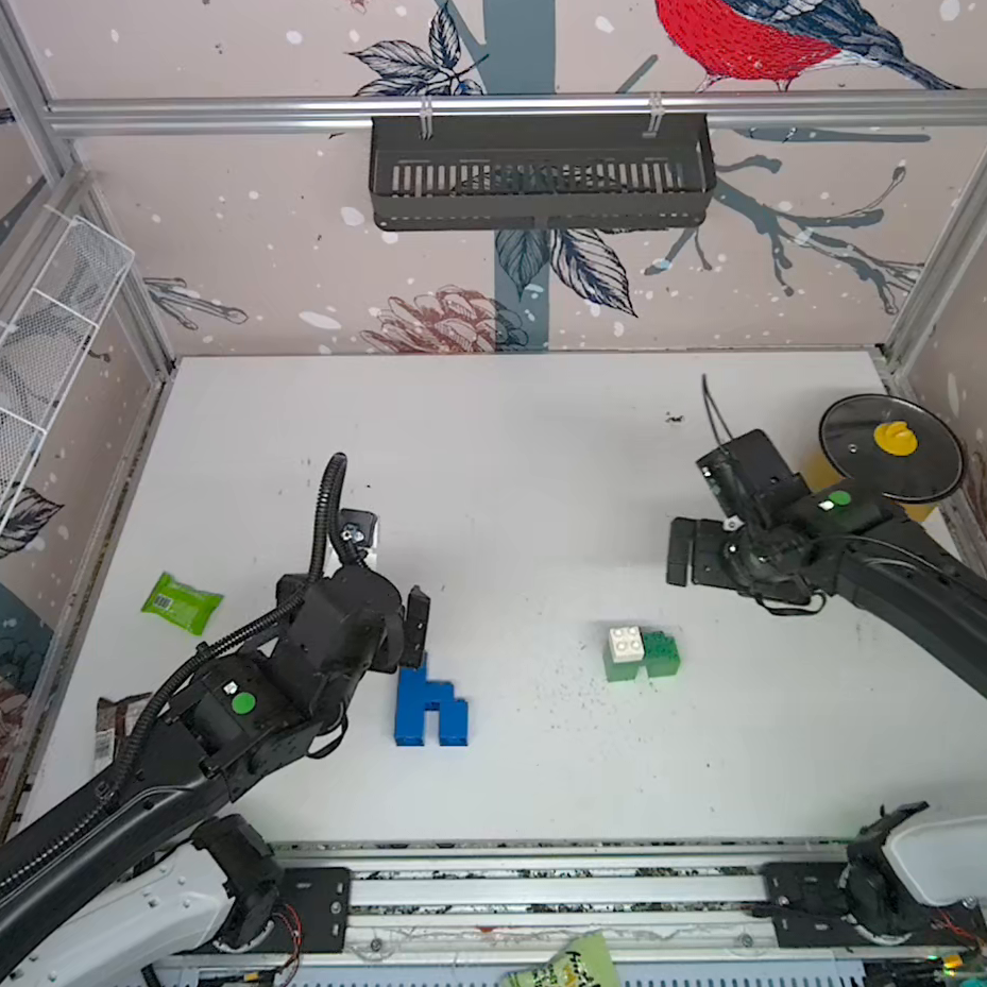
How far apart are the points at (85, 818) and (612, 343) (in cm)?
98.2
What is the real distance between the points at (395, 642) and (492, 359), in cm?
77.1
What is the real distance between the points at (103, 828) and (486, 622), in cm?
51.5
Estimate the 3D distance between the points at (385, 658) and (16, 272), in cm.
58.3
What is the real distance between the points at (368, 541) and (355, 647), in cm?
11.6
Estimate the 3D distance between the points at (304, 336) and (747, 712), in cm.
83.7
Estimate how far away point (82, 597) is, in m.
1.027
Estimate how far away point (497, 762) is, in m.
0.840
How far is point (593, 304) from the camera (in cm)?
121.0
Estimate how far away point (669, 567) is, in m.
0.772
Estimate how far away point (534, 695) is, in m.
0.887
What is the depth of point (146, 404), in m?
1.244
